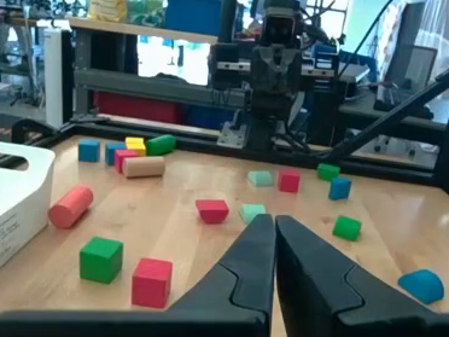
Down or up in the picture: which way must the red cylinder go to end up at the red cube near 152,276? down
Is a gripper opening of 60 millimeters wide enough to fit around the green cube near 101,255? Yep
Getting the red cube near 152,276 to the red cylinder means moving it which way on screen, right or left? left
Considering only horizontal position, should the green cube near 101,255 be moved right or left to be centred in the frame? right
